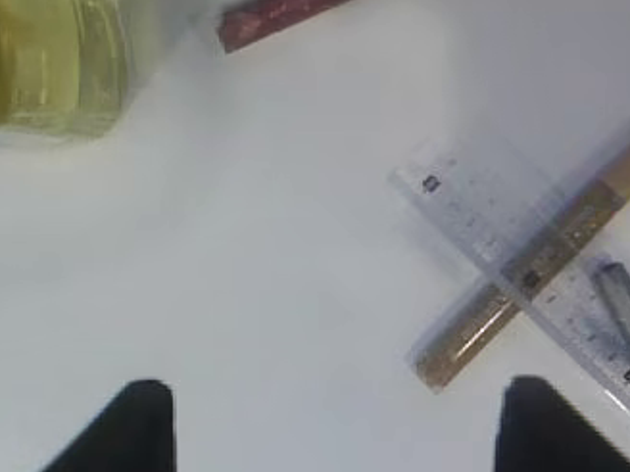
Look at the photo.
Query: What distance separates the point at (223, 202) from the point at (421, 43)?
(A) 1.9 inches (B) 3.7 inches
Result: B
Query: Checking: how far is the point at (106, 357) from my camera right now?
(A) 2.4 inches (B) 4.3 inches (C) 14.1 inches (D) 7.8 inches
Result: C
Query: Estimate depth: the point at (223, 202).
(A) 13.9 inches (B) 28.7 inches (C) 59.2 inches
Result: A
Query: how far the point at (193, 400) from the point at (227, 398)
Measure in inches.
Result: 0.5 inches
